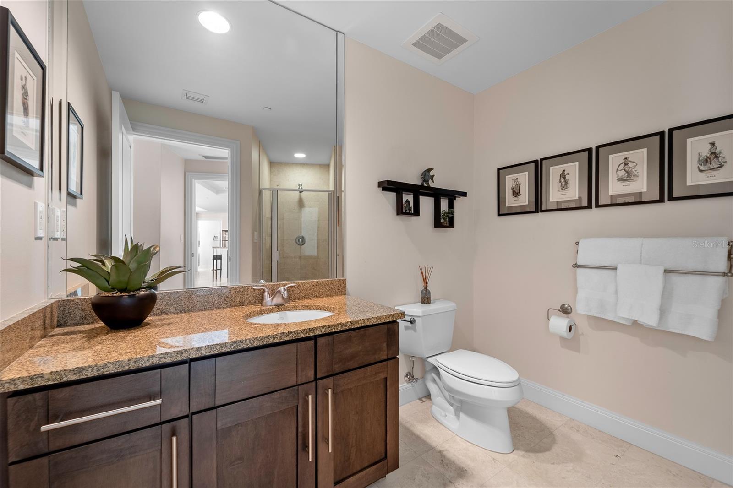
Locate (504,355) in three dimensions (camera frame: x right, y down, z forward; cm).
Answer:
(112, 90, 251)

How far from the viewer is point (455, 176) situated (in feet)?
8.61

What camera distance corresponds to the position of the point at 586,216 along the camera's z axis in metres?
2.06

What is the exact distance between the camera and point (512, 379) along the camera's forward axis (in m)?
1.71

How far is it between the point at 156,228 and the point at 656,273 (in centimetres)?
253

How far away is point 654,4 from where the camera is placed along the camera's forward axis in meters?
1.74

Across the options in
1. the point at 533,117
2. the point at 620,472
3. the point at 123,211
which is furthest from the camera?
the point at 533,117

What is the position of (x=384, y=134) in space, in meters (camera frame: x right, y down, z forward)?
(0.13, -0.78, 2.20)

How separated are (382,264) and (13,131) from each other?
177cm

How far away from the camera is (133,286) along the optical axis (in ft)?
3.82

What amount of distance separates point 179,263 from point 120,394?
71 centimetres

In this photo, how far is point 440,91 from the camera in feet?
8.22

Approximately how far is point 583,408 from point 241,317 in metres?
2.22

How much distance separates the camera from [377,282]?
7.04ft

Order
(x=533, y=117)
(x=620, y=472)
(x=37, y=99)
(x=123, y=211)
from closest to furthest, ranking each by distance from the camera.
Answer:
(x=37, y=99)
(x=123, y=211)
(x=620, y=472)
(x=533, y=117)

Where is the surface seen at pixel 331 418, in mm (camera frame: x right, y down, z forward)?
(-138, 697, 1237)

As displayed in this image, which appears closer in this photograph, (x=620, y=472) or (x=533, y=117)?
(x=620, y=472)

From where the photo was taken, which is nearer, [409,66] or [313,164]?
[313,164]

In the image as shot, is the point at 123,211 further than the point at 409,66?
No

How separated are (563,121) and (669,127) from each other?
579 mm

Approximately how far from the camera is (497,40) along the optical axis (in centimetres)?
203

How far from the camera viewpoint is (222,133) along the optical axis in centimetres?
160

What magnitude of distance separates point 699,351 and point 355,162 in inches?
85.0
